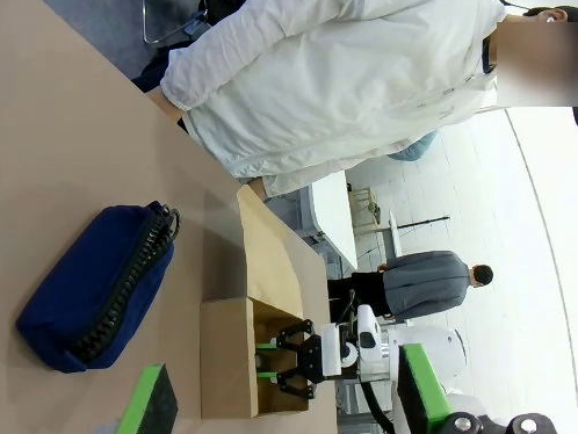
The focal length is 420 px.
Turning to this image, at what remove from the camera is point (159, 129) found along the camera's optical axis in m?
0.62

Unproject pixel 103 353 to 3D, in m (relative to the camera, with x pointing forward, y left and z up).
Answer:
(0.333, 0.164, -0.119)

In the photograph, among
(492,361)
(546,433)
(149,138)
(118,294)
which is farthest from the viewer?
(492,361)

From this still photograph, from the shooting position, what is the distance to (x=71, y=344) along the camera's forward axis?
312 millimetres

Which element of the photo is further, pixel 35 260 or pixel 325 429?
pixel 325 429

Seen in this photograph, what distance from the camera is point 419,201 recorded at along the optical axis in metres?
4.70

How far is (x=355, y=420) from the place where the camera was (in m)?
2.74

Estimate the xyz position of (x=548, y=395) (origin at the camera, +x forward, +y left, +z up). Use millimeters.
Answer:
(3405, -2637, -1744)

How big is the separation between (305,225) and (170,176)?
80.3 centimetres

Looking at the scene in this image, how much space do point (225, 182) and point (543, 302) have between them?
416.3cm

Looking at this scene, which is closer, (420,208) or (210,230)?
(210,230)

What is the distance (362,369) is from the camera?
2.049 feet

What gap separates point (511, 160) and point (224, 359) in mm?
4758

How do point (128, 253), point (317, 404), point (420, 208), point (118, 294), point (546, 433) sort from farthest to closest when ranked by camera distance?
point (420, 208)
point (317, 404)
point (128, 253)
point (118, 294)
point (546, 433)

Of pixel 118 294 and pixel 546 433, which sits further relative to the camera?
pixel 118 294

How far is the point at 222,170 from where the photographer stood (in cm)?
79.4

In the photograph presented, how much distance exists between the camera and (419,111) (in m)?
0.79

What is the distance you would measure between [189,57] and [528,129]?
494.0 centimetres

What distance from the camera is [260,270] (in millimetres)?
676

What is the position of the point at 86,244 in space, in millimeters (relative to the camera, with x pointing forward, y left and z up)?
(403, 211, -26)

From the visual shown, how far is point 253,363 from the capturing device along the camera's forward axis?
579 mm

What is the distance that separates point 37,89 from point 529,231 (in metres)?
4.69

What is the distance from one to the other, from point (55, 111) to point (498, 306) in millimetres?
4421
